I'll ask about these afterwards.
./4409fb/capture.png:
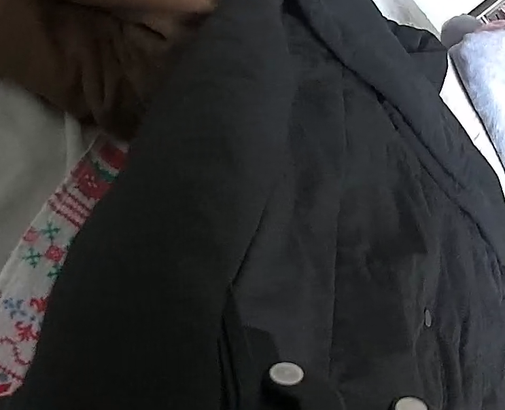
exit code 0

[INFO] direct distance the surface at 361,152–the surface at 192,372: 30.5cm
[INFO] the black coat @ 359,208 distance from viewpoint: 30.9cm
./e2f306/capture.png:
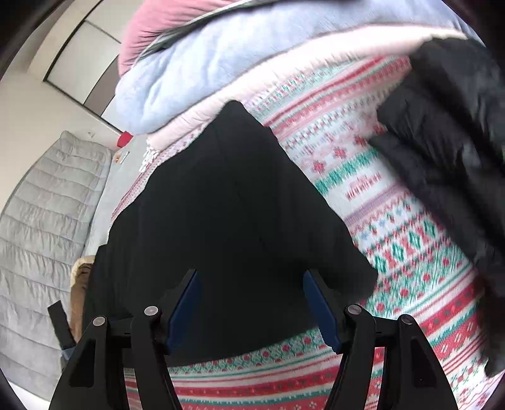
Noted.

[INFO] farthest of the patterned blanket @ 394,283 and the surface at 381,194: the surface at 381,194
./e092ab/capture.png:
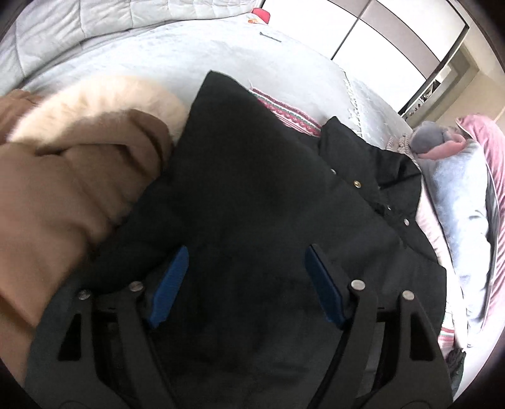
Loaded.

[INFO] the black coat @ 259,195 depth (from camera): 13.8cm
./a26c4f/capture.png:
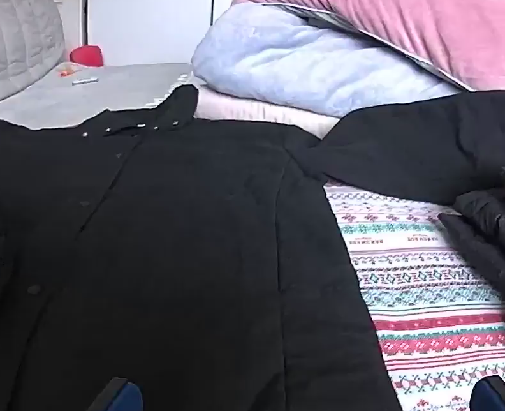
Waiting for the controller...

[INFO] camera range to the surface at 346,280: 31.6cm
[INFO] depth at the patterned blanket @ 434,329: 28.6cm
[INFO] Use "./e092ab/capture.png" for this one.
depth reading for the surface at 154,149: 11.8cm
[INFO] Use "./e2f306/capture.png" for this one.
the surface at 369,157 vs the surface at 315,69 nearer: the surface at 369,157
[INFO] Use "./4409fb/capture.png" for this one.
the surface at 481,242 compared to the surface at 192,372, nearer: the surface at 192,372
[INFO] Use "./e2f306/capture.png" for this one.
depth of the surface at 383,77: 20.4cm
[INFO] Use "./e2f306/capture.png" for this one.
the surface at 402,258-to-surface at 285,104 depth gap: 17.8cm
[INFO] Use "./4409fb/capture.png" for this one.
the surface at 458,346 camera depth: 32.3cm
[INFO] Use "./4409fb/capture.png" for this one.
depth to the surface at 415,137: 45.8cm
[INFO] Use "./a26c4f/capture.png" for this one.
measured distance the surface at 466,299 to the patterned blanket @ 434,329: 6.0cm
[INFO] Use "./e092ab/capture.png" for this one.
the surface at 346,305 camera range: 6.3cm
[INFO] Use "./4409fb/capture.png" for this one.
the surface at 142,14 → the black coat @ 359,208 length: 20.7cm
